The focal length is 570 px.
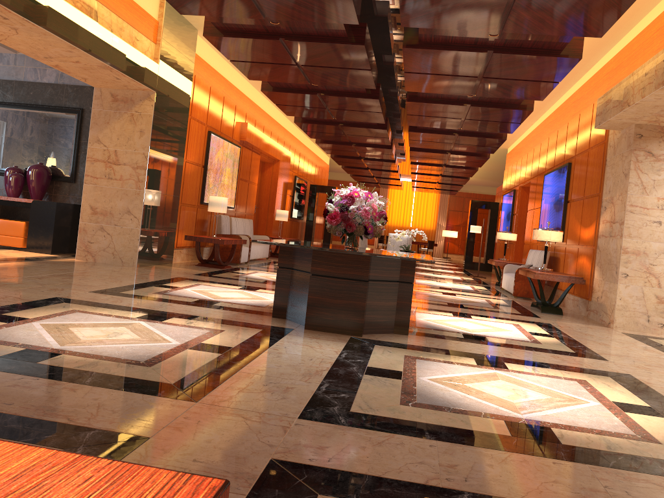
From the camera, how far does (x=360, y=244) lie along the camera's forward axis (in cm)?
962

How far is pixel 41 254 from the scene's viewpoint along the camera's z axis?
9287 millimetres

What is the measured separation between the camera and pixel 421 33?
6929mm

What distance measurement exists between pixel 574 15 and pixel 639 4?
7.68 ft

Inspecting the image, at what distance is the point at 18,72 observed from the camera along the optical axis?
34.3 ft

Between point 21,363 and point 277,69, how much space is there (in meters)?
6.64

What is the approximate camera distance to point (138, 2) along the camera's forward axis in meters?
8.31

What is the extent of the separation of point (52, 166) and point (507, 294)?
8.85 meters

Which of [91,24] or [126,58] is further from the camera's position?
[126,58]

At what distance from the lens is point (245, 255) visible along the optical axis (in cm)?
1159

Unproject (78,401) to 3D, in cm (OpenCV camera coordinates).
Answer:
(-117, 81, 264)

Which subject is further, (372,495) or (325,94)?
(325,94)

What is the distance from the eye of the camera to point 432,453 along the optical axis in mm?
2473

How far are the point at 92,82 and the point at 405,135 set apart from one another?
11547 mm

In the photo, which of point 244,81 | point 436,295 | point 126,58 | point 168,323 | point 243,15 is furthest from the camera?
point 244,81

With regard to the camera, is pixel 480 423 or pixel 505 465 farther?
pixel 480 423

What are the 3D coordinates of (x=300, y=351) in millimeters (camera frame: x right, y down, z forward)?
(-230, 917, 4211)

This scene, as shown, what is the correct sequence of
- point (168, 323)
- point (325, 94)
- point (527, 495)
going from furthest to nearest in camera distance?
point (325, 94) > point (168, 323) > point (527, 495)

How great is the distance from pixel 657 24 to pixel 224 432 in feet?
24.1

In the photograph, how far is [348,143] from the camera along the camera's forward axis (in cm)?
1606

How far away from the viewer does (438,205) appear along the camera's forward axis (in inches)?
1266

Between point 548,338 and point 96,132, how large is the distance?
7.20 meters

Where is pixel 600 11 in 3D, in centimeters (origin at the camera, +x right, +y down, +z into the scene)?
(259, -207, 556)
